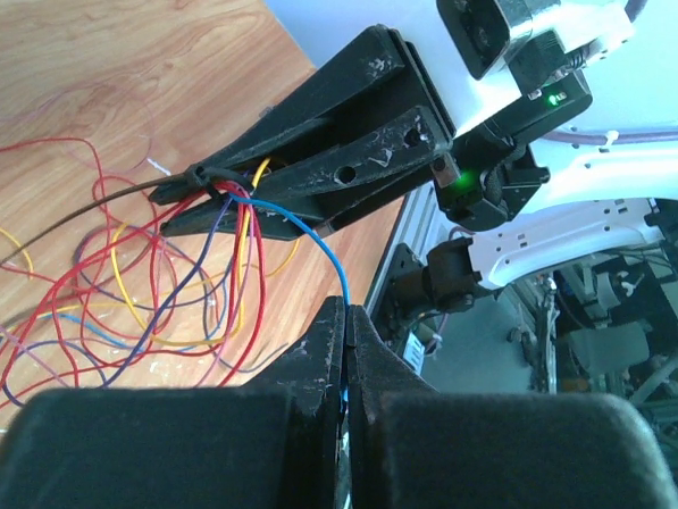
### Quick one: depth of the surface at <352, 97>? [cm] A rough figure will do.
19 centimeters.

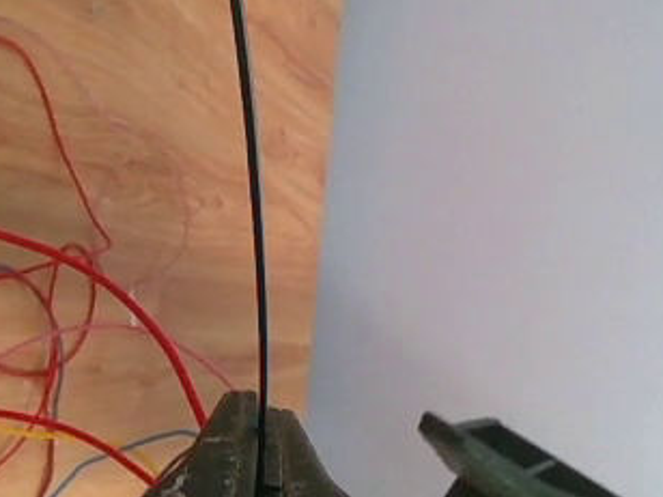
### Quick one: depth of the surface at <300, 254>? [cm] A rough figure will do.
78 centimeters.

